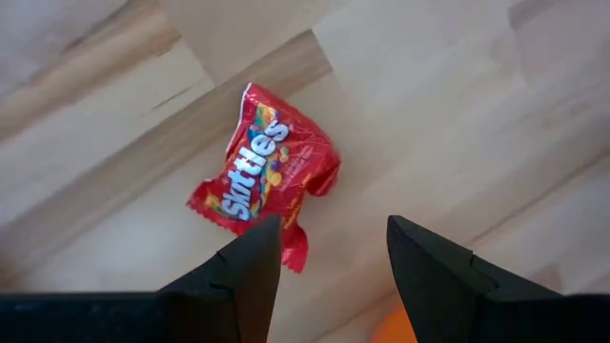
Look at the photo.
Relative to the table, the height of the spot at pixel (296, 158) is 1 inch.
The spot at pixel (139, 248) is 0 inches above the table.
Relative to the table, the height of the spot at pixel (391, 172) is 0 inches.
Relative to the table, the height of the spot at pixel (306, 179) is 1 inch.
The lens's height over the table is 6 inches.
